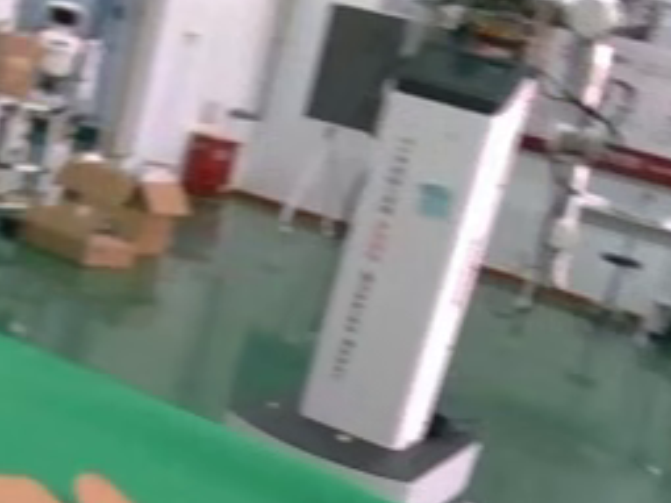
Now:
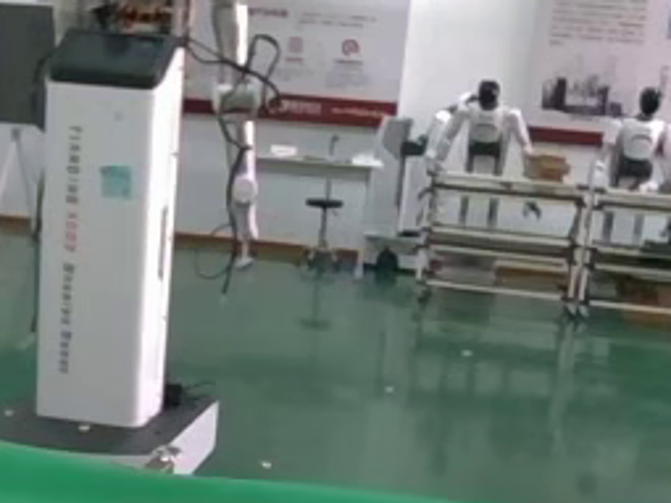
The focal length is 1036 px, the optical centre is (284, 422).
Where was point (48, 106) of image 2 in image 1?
[384, 114]
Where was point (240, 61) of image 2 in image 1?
[588, 103]
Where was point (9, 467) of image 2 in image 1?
[308, 489]
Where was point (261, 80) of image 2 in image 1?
[607, 126]
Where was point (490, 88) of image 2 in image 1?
out of view
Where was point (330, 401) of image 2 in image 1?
[586, 467]
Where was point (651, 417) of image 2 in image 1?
out of view
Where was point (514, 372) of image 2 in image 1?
out of view
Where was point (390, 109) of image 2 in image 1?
out of view
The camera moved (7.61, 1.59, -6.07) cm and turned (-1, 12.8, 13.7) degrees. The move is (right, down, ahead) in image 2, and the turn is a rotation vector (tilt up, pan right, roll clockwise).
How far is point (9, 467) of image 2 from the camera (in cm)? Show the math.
In image 1: (308, 489)
Lens distortion: small
Without the rotation = (308, 489) rotated by (1, -12.8, -13.7) degrees = (90, 492)
Disparity in x = 90 − 9 = 81 px
Pixels from centre = 90 − 284 = -194 px
Depth = (focal length × move right − pixels from centre × move ahead) / disparity = (1036 × 7.61 − (-194) × (-6.07)) / 81 = (7883.96 − 1177.58) / 81 = 6706.38 / 81 = 82.8 cm
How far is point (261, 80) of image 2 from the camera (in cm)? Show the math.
In image 1: (607, 126)
Lens distortion: small
Without the rotation = (607, 126) rotated by (1, -12.8, -13.7) degrees = (291, 78)
Disparity in x = 291 − 261 = 30 px
Pixels from centre = 291 − 284 = 7 px
Depth = (focal length × move right − pixels from centre × move ahead) / disparity = (1036 × 7.61 − 7 × (-6.07)) / 30 = (7883.96 − (-42.49)) / 30 = 7926.45 / 30 = 264.2 cm
